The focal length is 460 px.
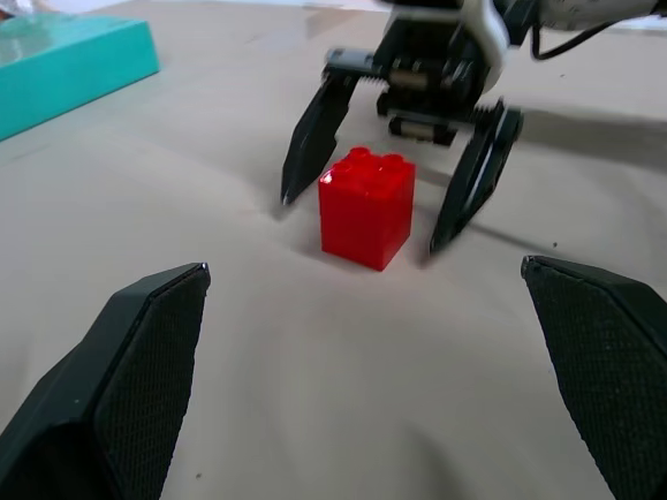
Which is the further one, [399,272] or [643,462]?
[399,272]

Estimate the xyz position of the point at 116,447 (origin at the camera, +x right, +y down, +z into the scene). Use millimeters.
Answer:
(-29, 27, 60)

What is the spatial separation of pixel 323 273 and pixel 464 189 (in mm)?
69

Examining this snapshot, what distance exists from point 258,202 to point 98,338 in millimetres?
175

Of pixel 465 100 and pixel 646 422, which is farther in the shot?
pixel 465 100

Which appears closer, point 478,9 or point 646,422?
point 646,422

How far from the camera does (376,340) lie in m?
0.164

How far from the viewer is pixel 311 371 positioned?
154mm

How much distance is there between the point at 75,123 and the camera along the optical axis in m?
0.346

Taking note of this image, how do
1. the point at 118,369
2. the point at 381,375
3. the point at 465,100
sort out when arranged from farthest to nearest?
the point at 465,100
the point at 381,375
the point at 118,369

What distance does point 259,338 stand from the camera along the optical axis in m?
0.167

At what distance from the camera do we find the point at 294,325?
0.172m

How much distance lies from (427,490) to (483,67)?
6.71 inches

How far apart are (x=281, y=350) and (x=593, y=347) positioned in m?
0.107

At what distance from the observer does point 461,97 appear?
201mm

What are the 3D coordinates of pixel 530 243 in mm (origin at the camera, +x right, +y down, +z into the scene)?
(87, -3, 201)

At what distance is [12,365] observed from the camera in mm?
163

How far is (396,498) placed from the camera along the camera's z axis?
12.1 cm

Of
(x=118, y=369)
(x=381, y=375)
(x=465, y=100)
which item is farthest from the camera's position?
(x=465, y=100)

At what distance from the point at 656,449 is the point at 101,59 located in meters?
0.438

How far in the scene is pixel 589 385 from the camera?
0.257 feet

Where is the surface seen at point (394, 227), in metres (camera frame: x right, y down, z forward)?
(0.025, -0.009, 0.190)

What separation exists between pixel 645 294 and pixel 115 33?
0.432m
